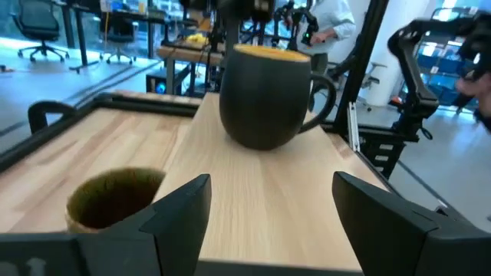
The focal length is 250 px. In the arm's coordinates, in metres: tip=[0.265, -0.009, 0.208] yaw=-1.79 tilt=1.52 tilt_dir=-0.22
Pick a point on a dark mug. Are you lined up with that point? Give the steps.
Dark mug: pixel (264, 96)
Going straight down, the gripper lands: below the picture
Gap right in the picture ~ 0.006 m
Gap up in the picture ~ 0.169 m
Picture right, in the arm's axes = (cos(yaw), sin(yaw)) = (cos(-1.79), sin(-1.79)) = (-0.217, -0.976)
Picture up, in the arm's axes = (-sin(yaw), cos(yaw)) = (0.976, -0.217)
Move = gap right * picture right + gap up * picture up = 0.006 * (-0.217, -0.976) + 0.169 * (0.976, -0.217) = (0.164, -0.043) m
Target = tip + move = (0.265, -0.009) + (0.164, -0.043) = (0.429, -0.052) m
Distance to move = sqrt(0.164**2 + (-0.043)**2) = 0.170 m
Lined up (within 0.02 m)? 0.170 >= 0.02, so no
